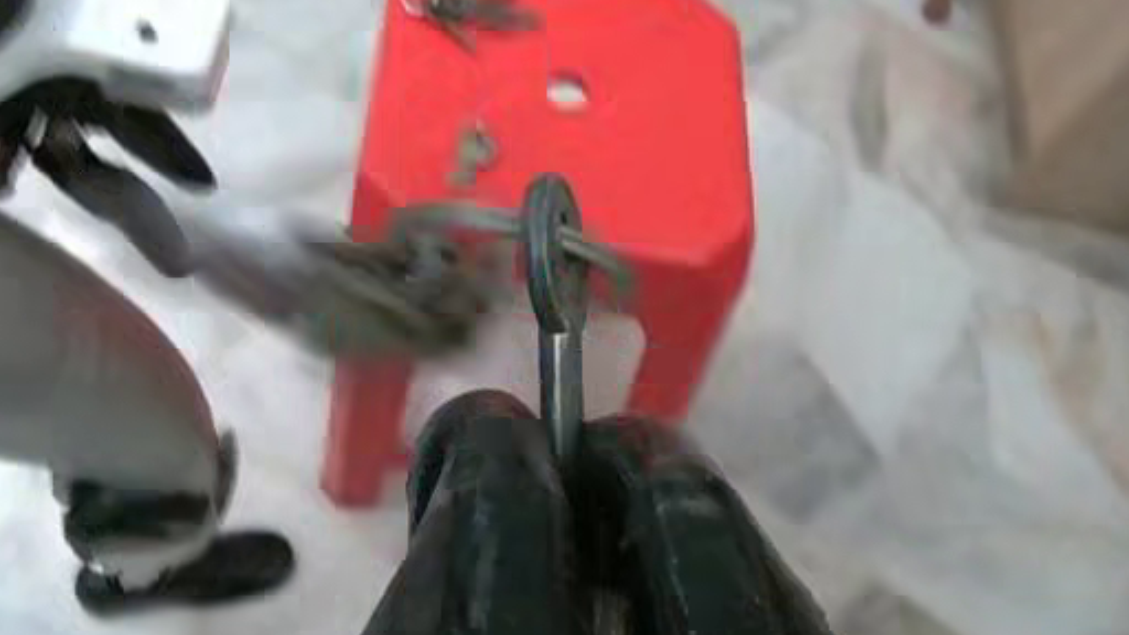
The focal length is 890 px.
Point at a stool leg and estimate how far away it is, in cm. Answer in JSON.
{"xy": [367, 391], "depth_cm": 70.1}
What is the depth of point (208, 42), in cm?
30.5
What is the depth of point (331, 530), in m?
0.87
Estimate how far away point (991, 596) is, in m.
0.94
